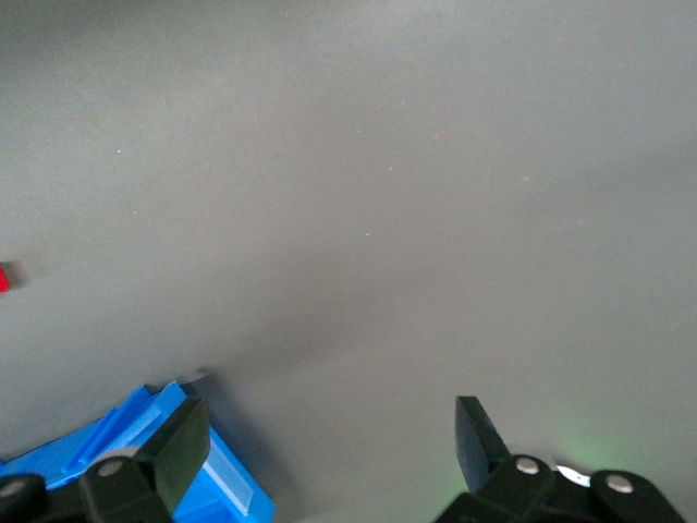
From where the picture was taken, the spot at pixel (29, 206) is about 483 mm away.
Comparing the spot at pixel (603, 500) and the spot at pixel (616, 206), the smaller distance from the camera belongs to the spot at pixel (603, 500).
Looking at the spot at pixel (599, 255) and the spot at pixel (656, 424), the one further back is the spot at pixel (656, 424).
